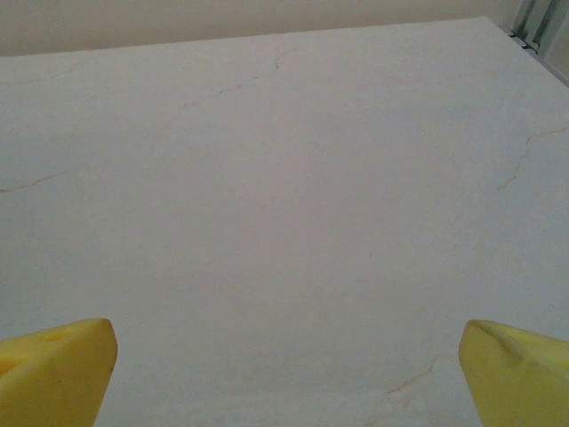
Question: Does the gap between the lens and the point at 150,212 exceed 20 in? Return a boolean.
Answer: false

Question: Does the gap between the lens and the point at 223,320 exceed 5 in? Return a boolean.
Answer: true

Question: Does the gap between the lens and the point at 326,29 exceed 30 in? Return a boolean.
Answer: false

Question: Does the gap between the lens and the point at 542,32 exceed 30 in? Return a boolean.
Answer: false

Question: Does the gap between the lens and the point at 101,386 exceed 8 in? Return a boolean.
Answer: false

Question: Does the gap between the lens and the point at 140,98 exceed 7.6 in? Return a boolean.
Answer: true

